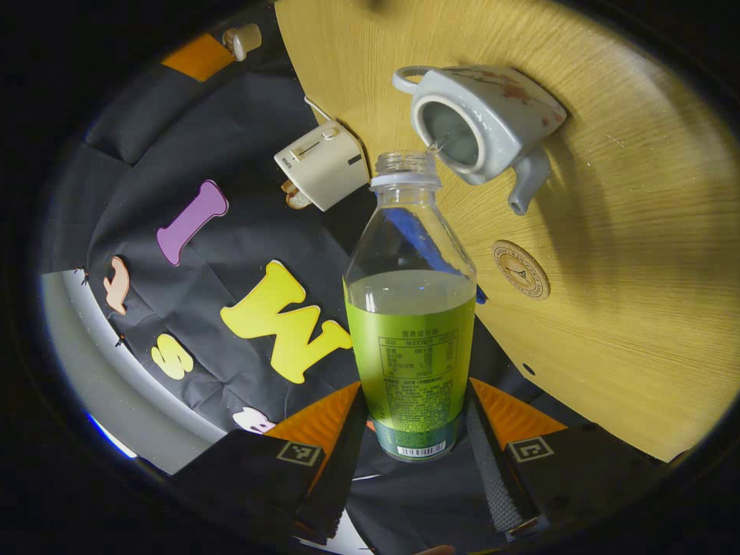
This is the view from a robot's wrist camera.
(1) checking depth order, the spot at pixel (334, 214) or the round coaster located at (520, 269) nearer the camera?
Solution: the round coaster located at (520, 269)
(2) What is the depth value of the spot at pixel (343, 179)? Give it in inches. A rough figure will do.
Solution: approximately 18 in
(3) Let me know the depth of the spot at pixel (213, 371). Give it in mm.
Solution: approximately 713 mm
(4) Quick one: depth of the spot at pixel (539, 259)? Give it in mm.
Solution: approximately 223 mm
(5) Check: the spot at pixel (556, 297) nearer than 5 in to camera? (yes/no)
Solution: no
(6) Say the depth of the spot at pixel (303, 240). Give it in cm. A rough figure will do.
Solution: approximately 64 cm
